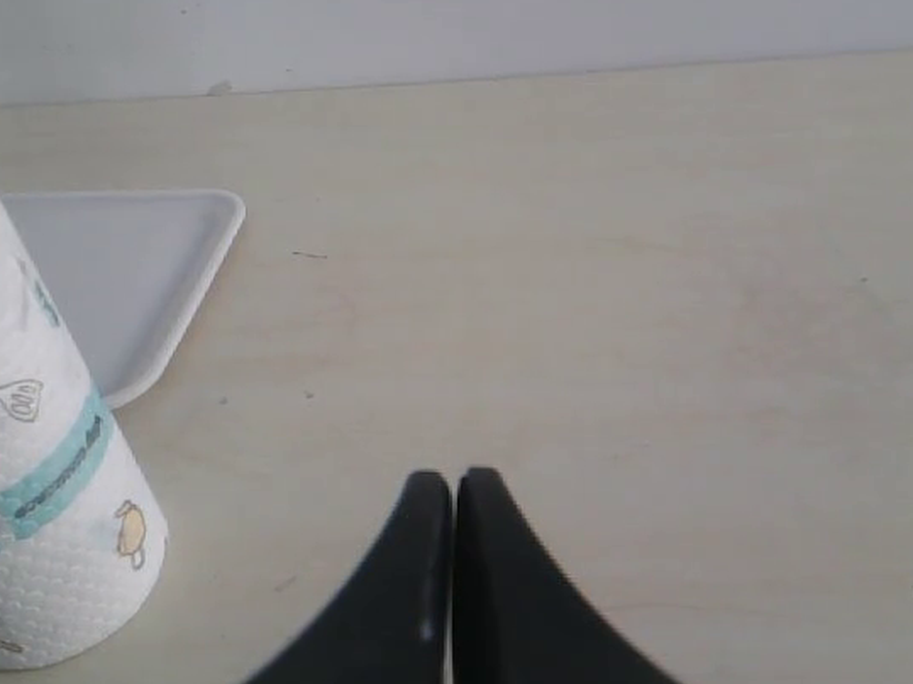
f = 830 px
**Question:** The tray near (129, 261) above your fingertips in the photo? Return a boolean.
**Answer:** true

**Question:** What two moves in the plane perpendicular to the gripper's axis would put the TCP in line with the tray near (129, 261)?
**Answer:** left 182 mm, then down 70 mm

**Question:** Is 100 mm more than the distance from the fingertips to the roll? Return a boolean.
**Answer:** false

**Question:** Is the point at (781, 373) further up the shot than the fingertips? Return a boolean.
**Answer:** true

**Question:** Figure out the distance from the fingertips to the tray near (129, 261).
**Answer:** approx 404 mm

